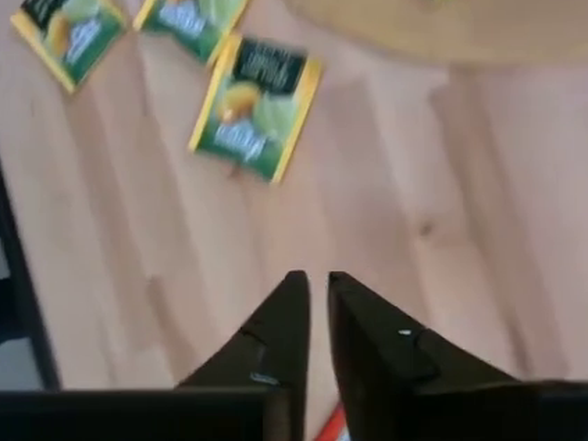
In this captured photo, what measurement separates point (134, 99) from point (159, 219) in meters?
0.08

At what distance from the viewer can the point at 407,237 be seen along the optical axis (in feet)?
0.84

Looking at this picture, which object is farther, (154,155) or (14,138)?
(14,138)

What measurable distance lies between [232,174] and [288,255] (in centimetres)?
6.1

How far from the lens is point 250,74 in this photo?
0.889ft

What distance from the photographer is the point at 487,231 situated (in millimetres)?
245

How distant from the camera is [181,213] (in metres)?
0.29

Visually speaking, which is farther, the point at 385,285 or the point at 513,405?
the point at 385,285

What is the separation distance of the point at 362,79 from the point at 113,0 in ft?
0.58

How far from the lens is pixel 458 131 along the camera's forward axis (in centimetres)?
24.5

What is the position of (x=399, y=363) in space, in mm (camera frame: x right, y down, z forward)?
(16, 22, 68)

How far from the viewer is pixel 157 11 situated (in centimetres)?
28.2

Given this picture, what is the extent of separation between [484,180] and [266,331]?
204mm

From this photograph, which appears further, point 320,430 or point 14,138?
point 14,138

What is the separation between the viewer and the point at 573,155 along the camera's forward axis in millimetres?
231

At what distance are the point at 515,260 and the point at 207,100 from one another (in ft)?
0.66

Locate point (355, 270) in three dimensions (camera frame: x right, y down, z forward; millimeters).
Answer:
(36, 29, 267)

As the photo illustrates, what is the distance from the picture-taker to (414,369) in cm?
6.5

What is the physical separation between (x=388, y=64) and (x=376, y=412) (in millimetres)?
214

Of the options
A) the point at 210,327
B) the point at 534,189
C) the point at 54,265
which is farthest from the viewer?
the point at 54,265

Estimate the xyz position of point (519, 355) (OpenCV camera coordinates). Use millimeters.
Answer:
(121, 73, 246)

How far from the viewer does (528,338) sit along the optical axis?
244 millimetres

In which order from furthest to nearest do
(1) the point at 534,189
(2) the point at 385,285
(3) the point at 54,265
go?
(3) the point at 54,265, (2) the point at 385,285, (1) the point at 534,189
